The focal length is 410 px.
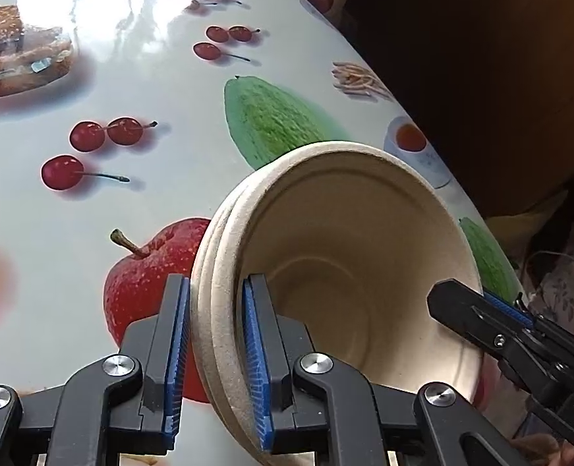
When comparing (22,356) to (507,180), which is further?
(507,180)

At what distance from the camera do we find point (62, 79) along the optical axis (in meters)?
0.181

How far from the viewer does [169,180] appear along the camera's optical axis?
191 millimetres

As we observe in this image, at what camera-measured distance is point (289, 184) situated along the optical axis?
14.4 centimetres

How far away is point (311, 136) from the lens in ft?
0.846

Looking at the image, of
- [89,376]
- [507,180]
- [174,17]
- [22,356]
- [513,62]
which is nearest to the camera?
[89,376]

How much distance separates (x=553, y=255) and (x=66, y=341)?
3.947 ft

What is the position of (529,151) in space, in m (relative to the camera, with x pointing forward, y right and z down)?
(0.785, 0.556, -0.159)

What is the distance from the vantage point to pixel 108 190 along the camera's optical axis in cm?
17.1

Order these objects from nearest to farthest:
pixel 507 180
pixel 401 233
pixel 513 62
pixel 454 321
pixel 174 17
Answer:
pixel 454 321 → pixel 401 233 → pixel 174 17 → pixel 513 62 → pixel 507 180

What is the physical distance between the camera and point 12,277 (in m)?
0.133

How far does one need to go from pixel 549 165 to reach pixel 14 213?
950 mm

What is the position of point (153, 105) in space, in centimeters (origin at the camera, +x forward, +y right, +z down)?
(20.6, -7.2, -7.0)

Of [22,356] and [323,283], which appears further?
[323,283]

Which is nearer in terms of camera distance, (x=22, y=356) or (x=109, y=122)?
(x=22, y=356)

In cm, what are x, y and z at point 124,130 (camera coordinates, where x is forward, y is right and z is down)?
(18.9, -8.2, -5.1)

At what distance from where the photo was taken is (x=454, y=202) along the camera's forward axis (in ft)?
1.002

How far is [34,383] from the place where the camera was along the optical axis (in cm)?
12.2

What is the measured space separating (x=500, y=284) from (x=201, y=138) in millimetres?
262

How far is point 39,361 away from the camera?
0.415 feet

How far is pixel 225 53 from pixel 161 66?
0.053 metres

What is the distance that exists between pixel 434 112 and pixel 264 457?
954mm

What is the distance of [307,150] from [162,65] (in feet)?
0.444
